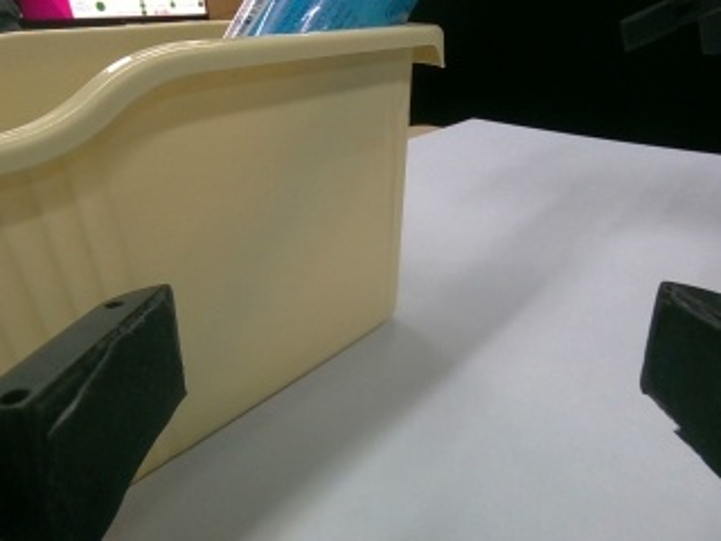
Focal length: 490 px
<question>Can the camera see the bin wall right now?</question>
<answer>Yes</answer>
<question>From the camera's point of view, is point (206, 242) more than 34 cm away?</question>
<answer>No</answer>
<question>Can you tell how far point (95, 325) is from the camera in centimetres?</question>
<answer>7.5</answer>
